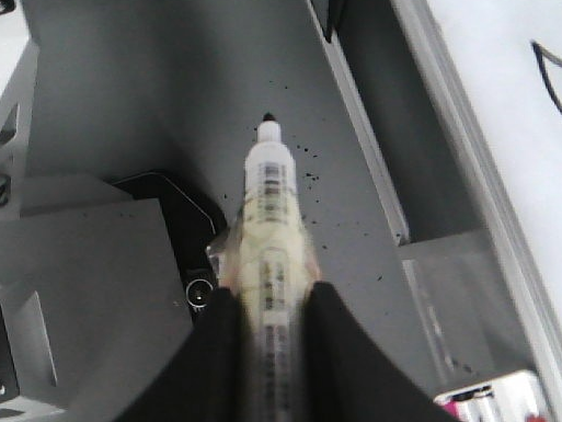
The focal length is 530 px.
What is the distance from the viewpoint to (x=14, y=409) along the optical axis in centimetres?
43.2

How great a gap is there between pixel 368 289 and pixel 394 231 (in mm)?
455

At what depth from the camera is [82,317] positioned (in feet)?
2.106

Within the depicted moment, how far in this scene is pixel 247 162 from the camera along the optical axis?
0.490 ft

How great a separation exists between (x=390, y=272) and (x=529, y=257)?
0.863m

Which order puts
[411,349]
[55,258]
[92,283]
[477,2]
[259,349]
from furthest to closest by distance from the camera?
[411,349] → [92,283] → [55,258] → [477,2] → [259,349]

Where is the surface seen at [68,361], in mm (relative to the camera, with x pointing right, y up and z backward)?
(-232, -163, -595)

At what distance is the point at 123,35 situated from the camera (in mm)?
1211

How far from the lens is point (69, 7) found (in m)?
1.221

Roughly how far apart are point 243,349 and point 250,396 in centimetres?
1.0

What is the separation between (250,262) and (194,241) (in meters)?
0.915

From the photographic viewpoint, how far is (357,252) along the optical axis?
1.153m

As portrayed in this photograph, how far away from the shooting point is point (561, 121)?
0.873 ft

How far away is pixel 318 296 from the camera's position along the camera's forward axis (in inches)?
4.29

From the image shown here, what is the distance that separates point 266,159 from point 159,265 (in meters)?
0.784

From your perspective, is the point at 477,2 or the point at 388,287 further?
the point at 388,287

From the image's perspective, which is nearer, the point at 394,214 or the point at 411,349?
the point at 394,214

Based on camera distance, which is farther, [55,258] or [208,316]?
[55,258]

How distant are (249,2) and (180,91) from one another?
10.31 inches

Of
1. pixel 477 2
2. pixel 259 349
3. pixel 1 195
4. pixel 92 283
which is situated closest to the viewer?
pixel 259 349

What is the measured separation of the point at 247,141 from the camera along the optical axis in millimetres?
1181

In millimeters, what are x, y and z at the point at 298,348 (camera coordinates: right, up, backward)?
(3, -25, -102)

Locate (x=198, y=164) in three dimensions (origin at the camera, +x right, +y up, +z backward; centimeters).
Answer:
(-18.1, 10.2, -117.5)
